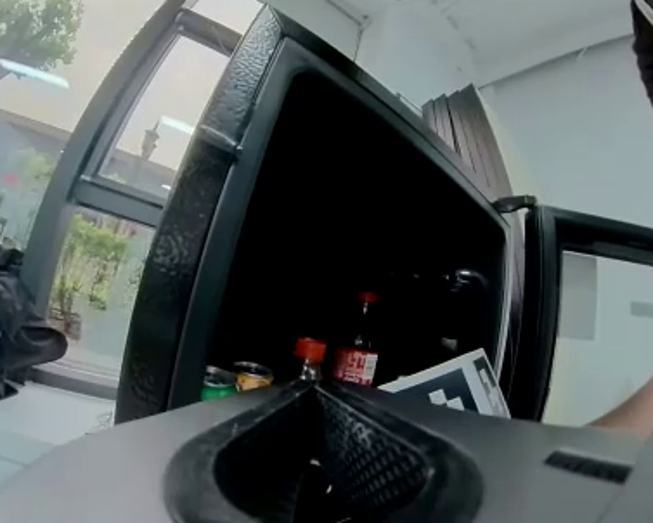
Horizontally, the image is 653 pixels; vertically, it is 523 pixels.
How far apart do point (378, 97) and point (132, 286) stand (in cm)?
95.0

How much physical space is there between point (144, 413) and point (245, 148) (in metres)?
0.13

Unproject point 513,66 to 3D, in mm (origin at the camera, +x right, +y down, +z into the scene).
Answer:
(1355, -1382, 1386)

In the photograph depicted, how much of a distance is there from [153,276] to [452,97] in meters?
1.18

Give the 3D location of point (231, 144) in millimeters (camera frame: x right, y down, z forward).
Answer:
(-44, -55, 112)

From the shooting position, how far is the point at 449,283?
316mm

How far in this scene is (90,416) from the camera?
53.6cm

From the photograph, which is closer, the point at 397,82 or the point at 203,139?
the point at 203,139

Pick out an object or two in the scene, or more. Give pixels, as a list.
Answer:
- open black fridge [258,219]

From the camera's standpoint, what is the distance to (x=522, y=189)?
74.2 cm

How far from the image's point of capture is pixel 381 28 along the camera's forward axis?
3.717ft

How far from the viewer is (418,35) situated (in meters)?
1.26

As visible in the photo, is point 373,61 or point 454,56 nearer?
point 373,61

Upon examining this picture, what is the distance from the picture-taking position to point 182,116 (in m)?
0.84

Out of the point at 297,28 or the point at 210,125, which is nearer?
the point at 210,125

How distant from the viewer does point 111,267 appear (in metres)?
0.73

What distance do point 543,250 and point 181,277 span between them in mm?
350

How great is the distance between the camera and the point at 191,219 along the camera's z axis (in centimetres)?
10.3
